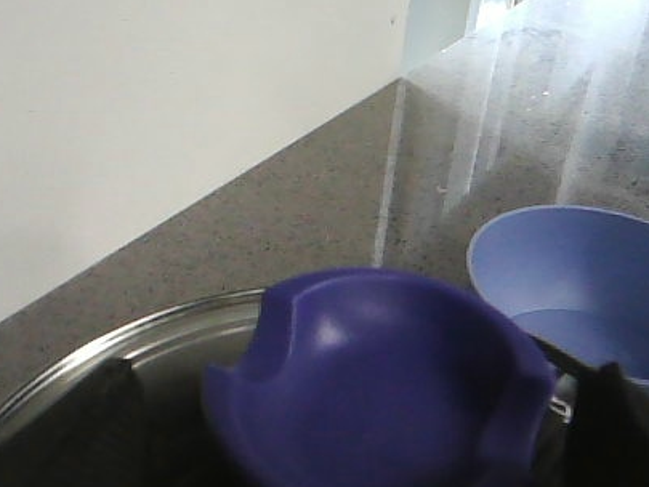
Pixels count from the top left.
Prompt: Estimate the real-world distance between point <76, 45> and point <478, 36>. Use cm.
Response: 60.8cm

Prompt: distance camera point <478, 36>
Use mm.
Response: 903mm

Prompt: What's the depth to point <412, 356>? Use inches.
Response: 5.7in

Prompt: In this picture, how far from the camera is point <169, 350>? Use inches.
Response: 7.9in

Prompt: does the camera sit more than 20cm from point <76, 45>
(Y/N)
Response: Y

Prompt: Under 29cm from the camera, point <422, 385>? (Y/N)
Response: Y

